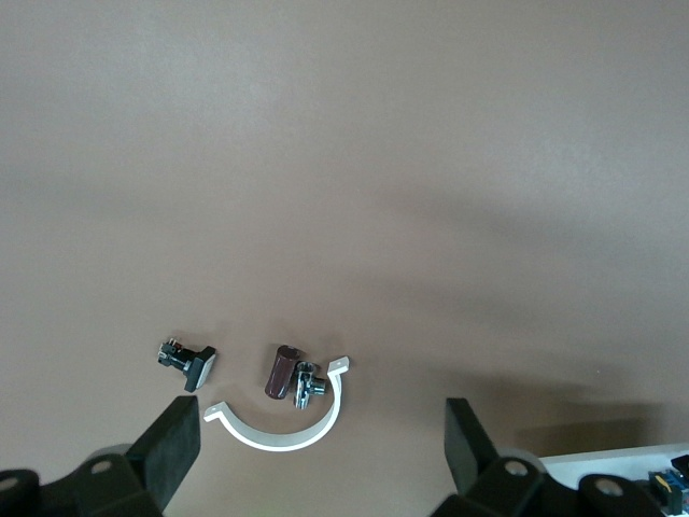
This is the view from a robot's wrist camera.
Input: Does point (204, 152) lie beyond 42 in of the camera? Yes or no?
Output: no
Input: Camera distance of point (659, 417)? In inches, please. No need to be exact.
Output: Approximately 22 in.
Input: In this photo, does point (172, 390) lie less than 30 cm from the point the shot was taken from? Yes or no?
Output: no
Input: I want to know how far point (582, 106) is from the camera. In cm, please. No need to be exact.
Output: Around 44 cm.
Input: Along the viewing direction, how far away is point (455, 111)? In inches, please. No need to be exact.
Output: 17 in, roughly.
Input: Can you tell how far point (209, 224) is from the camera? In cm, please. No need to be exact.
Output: Close to 48 cm.
